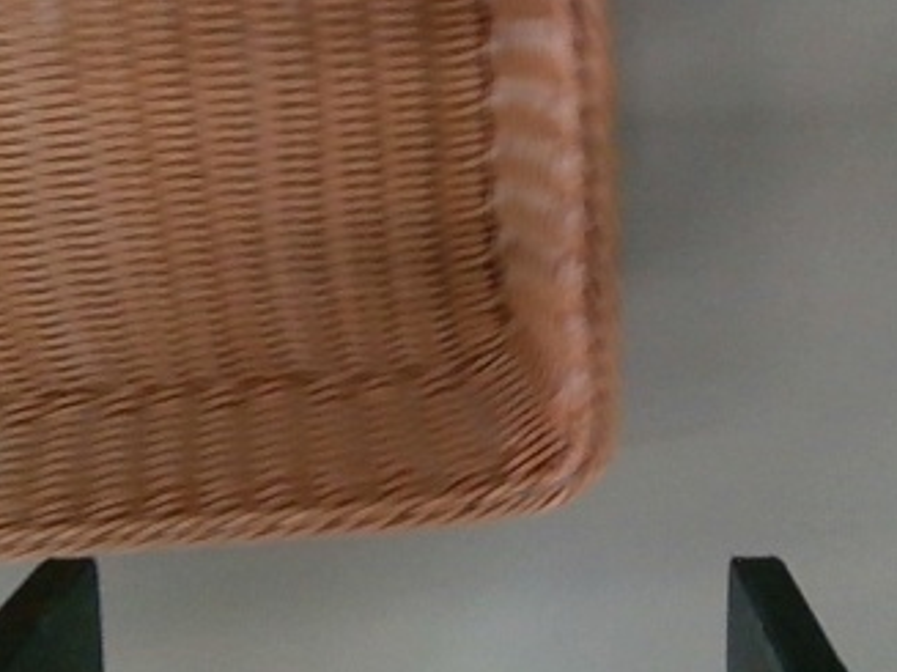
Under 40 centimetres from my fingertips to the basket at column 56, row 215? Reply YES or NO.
YES
